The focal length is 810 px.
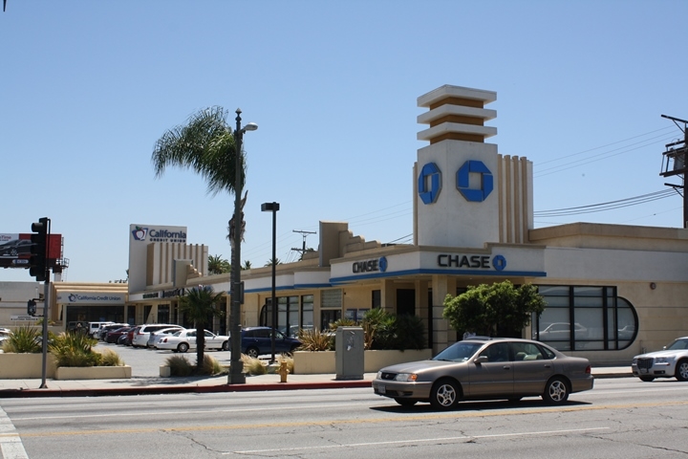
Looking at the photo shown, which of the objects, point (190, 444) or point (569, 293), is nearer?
point (190, 444)

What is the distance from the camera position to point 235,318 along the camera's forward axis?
2481cm

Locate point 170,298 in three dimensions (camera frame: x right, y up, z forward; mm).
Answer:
(-13623, -5442, 63438)

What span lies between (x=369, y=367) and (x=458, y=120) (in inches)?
417

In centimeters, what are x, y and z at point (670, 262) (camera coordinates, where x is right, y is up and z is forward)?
(1400, -141, 3466)

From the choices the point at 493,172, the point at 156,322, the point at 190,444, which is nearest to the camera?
the point at 190,444

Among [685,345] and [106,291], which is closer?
[685,345]

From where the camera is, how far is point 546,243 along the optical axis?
35625 millimetres

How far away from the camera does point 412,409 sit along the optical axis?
15977mm

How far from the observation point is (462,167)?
31328 mm

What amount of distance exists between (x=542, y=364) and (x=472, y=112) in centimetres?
1737

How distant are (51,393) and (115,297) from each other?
5935 cm

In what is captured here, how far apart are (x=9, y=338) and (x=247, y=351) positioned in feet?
45.3

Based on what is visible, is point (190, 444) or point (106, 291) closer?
point (190, 444)

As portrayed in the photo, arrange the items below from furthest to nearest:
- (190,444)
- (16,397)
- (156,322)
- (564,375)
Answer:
1. (156,322)
2. (16,397)
3. (564,375)
4. (190,444)

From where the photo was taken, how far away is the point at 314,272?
4059 centimetres

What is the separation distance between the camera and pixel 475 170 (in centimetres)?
3145

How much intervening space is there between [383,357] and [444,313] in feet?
9.11

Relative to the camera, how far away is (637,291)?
34312mm

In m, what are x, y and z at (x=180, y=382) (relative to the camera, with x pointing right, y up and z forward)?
(-4.87, -4.53, 24.00)

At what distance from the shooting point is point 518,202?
37.2 metres

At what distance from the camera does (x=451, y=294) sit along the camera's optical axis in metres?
31.0

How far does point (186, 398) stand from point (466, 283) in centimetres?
1619
